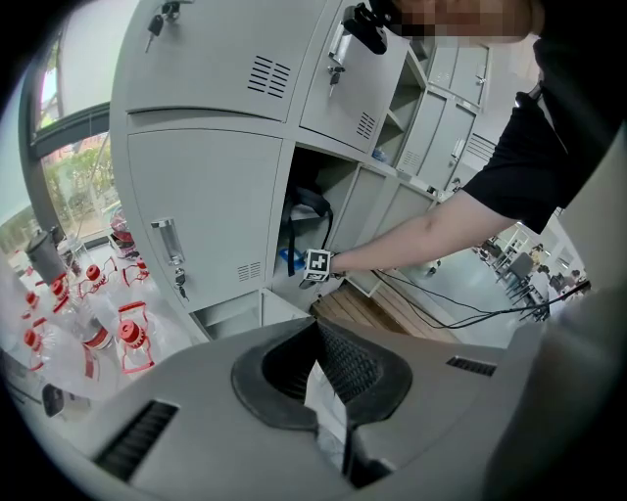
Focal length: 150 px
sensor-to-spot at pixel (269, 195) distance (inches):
12.3
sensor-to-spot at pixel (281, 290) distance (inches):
23.5
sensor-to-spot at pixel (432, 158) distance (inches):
19.2
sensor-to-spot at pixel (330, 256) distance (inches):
16.9
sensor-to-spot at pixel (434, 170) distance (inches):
19.9
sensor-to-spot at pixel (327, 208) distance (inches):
18.4
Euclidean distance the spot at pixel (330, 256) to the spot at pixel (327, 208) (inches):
6.2
